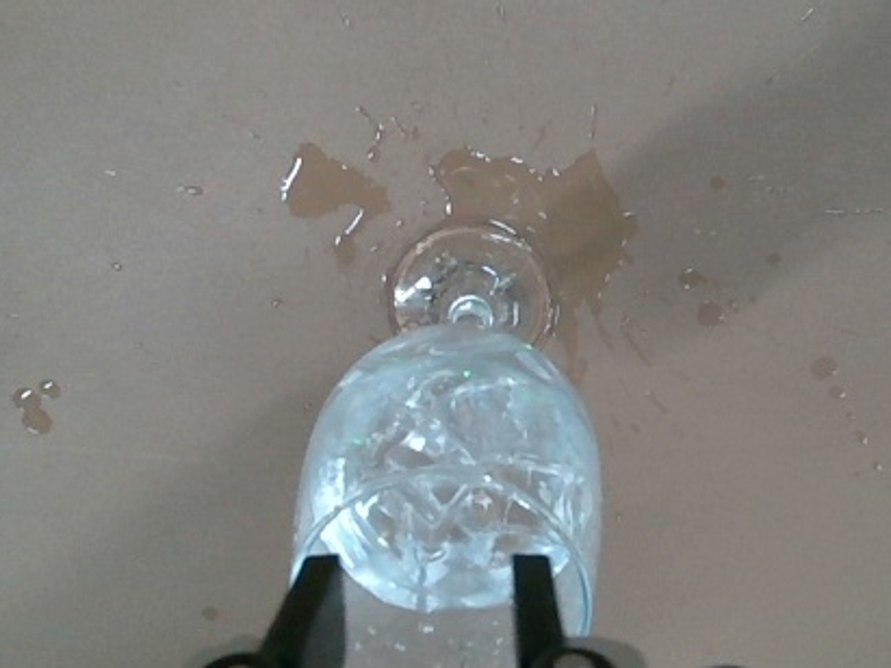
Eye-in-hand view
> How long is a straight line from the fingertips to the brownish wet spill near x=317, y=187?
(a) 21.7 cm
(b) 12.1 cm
(a) 21.7 cm
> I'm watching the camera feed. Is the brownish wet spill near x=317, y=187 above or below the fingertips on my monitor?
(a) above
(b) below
(a) above
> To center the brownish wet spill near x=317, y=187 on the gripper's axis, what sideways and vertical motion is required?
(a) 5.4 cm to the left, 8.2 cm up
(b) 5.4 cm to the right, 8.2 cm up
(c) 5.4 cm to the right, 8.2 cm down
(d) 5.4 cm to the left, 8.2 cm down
(a) 5.4 cm to the left, 8.2 cm up
